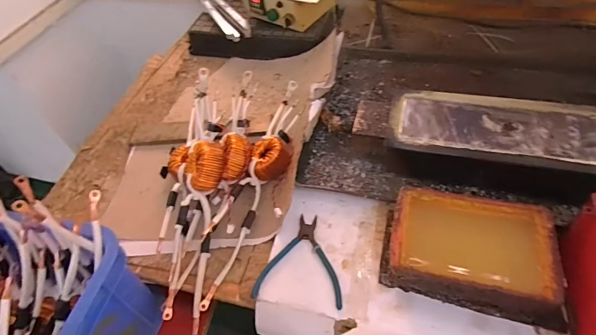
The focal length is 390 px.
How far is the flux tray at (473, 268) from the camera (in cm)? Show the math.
Edge pixels: (384, 243), (563, 272)
Real size parallel to the image plane ≈ 24.7 cm
Size in the image = √((563 − 384)² + (272 − 243)²) = 181 px
Depth = focal length × real size ÷ size in the image = 390 × 24.7 ÷ 181 = 53.2 cm
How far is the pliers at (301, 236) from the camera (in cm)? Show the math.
Edge pixels: (317, 216), (252, 297)
Real size parallel to the image plane ≈ 15.5 cm
Size in the image = √((317 − 252)² + (297 − 216)²) = 104 px
Depth = focal length × real size ÷ size in the image = 390 × 15.5 ÷ 104 = 58.1 cm
